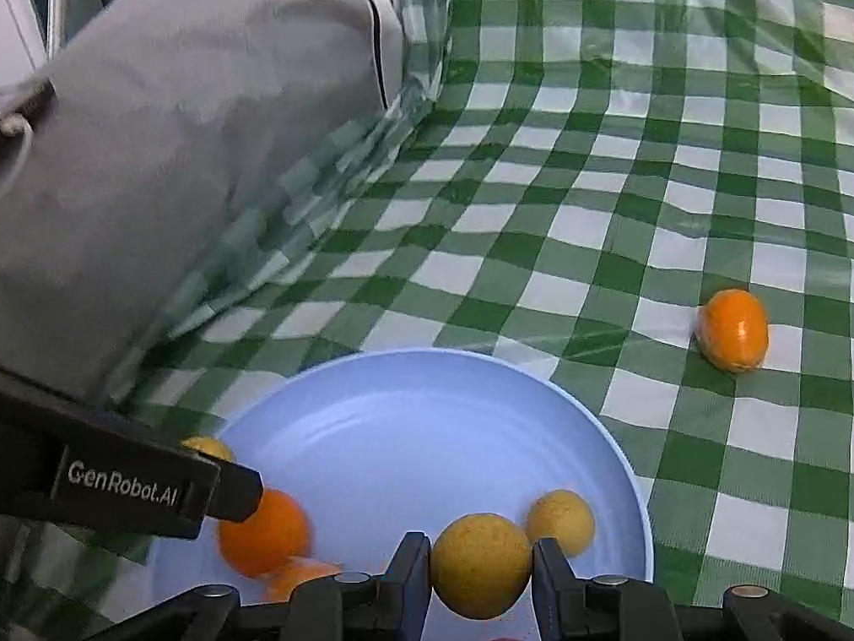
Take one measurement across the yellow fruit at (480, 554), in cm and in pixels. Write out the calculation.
Actual size: about 2.3 cm
Opposite edges: (480, 513), (480, 619)
Apparent size = 619 - 513 = 106 px
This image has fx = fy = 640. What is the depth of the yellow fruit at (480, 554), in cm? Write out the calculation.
Distance = focal length * actual size / apparent size = 640 * 2.3 / 106 = 13.9 cm
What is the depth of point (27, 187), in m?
0.244
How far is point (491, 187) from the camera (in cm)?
40.9
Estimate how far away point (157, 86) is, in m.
0.305
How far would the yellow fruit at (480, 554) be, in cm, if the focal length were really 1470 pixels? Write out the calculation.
Distance = focal length * actual size / apparent size = 1470 * 2.3 / 106 = 31.9 cm
